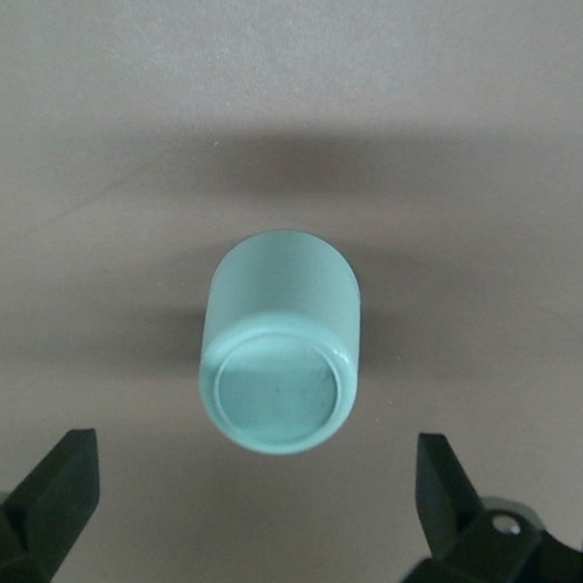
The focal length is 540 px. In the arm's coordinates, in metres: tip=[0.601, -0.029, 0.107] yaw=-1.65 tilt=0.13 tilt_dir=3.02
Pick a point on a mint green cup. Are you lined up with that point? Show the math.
Mint green cup: at (278, 369)
Where the gripper would land: (268, 394)
Offset right in the picture ≈ 0.003 m
Offset up in the picture ≈ 0.010 m
Picture right, in the arm's axes = (cos(yaw), sin(yaw)) = (cos(-1.65), sin(-1.65)) = (-0.079, -0.997)
Picture up, in the arm's axes = (-sin(yaw), cos(yaw)) = (0.997, -0.079)
Move = offset right × picture right + offset up × picture up = 0.003 × (-0.079, -0.997) + 0.010 × (0.997, -0.079) = (0.010, -0.004) m
New position = tip + move = (0.601, -0.029) + (0.010, -0.004) = (0.611, -0.033) m
Length of the move = √(0.010² + (-0.004)²) = 0.011 m
Lined up (within 0.02 m)? 0.011 < 0.02, so yes
